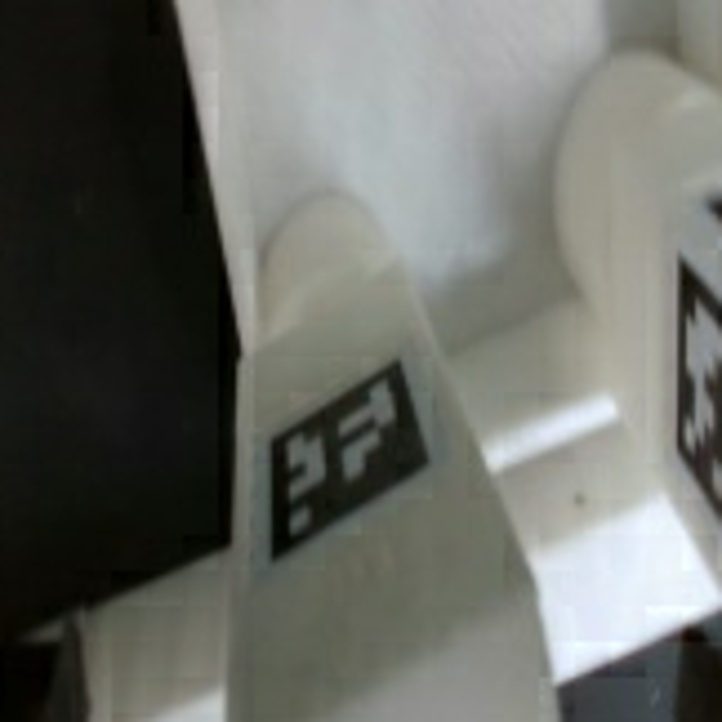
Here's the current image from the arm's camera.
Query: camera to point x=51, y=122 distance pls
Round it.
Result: Depth: 14 centimeters.
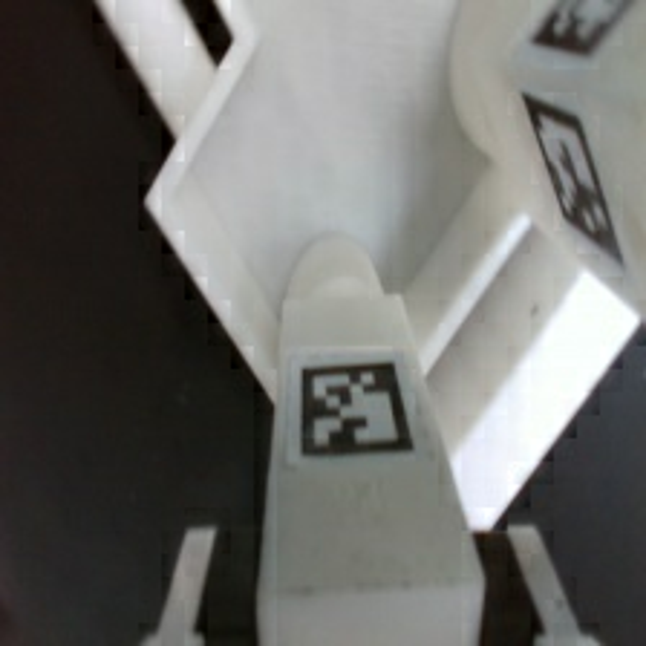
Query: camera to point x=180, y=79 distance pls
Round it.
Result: Depth: 12 centimeters.
